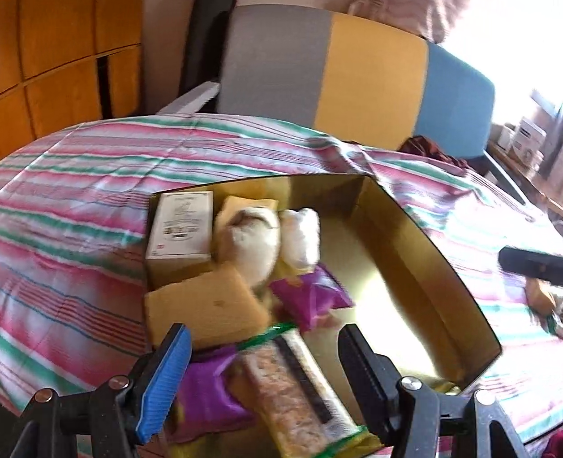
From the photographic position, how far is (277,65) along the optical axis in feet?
2.865

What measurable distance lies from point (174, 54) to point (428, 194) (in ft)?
4.032

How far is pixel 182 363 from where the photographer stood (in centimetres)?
9.7

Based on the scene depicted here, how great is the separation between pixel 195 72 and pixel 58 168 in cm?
76.4

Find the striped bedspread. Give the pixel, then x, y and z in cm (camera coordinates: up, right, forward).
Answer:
[46,219], at (2.3, -32.4, 28.0)

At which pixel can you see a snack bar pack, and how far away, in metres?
(297, 403), 0.151 metres

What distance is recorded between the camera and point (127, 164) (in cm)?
39.3

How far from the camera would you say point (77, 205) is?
12.13 inches

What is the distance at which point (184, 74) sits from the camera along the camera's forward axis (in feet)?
3.151

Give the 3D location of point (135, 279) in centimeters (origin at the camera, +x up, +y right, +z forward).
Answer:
(-4.7, -14.3, 23.9)

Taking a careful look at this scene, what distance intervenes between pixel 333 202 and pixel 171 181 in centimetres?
22.5

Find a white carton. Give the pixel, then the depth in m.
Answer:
(181,225), 0.230 m

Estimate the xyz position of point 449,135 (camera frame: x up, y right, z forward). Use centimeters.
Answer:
(38.4, 66.6, 90.6)

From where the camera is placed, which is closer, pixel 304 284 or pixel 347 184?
pixel 304 284

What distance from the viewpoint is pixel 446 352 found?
220 millimetres

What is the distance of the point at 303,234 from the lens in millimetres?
269

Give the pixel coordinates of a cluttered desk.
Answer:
(520, 171)

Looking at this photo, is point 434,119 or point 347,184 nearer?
point 347,184

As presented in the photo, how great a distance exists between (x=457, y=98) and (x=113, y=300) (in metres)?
1.212

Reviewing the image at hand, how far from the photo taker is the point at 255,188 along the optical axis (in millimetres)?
307

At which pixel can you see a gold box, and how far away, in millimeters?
[427,255], 267 millimeters

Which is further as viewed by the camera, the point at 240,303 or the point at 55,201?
the point at 55,201
